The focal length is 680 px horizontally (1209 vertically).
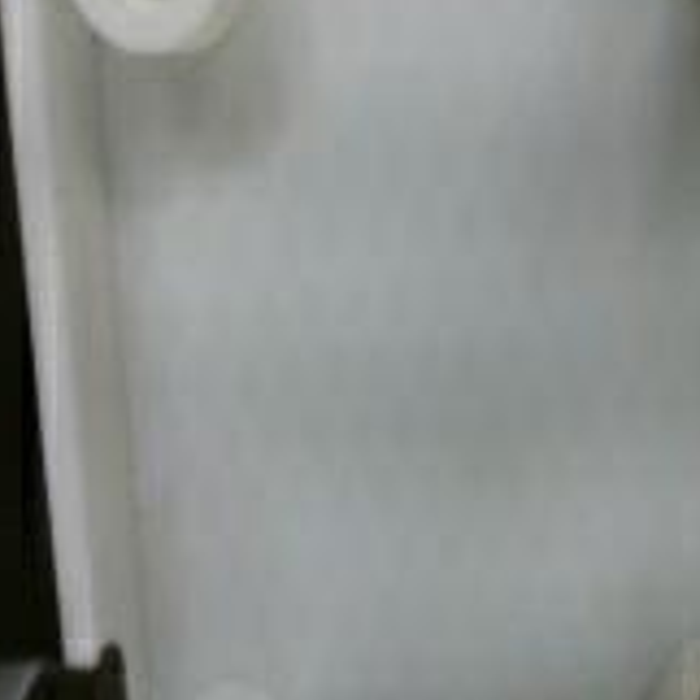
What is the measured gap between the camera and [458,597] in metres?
0.16

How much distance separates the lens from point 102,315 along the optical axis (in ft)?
0.47

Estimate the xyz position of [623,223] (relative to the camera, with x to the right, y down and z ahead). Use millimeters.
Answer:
(60, -15, 148)

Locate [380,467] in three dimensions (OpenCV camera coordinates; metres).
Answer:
(0.007, 0.015, 0.157)

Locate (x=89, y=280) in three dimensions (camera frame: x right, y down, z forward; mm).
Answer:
(-51, -8, 138)

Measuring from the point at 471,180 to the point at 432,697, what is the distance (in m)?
0.07

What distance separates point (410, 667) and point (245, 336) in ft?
0.20

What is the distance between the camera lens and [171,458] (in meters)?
0.16

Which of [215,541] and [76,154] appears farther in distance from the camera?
[215,541]

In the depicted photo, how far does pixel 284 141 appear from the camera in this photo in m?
0.15

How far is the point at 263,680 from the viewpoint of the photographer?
166mm

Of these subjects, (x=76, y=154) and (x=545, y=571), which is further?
(x=545, y=571)

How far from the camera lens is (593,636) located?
16.2 centimetres

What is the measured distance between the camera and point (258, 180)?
5.85 inches

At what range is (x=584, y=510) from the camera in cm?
15.7

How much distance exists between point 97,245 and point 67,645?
0.04 meters

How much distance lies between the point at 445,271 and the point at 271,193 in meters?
0.04

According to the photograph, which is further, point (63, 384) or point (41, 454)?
point (41, 454)

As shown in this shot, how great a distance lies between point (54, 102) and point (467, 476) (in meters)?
0.10

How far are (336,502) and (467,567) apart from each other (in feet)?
0.10

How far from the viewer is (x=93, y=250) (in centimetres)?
14.1
